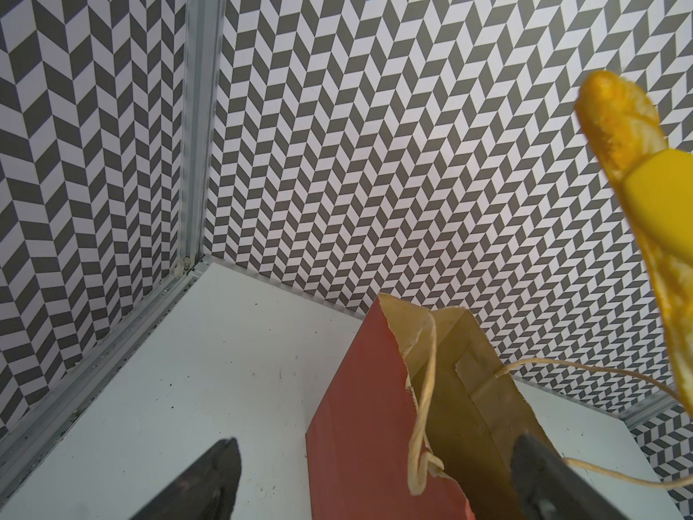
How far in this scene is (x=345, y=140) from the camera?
0.437 metres

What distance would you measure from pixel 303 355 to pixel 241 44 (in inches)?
16.89

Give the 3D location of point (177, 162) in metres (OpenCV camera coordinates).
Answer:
(-0.252, -0.135, 0.440)

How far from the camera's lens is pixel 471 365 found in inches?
11.19

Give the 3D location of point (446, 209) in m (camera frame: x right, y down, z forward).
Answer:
(0.167, -0.078, 0.484)

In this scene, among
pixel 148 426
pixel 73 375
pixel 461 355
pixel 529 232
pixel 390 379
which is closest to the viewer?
pixel 390 379

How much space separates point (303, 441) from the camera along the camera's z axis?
38.6 centimetres

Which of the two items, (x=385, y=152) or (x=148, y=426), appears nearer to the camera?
(x=148, y=426)

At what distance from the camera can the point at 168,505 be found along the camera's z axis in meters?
0.063

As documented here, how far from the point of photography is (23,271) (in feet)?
0.865

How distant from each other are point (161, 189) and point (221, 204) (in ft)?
0.319

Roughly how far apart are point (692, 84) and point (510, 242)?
281 millimetres

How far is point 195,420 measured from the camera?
1.175 ft

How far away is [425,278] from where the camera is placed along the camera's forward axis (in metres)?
0.558

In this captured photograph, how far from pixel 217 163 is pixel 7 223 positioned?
26.8cm

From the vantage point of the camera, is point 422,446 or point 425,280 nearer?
point 422,446

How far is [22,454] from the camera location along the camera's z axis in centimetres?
29.8

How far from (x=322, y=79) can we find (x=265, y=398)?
0.421 metres

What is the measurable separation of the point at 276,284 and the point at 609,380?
2.689 ft

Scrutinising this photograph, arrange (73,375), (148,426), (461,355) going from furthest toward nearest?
(73,375) > (148,426) > (461,355)

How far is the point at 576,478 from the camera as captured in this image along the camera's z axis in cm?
6.9

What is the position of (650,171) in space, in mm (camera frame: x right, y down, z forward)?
(176, -48, 167)

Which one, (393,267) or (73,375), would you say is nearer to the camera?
(73,375)
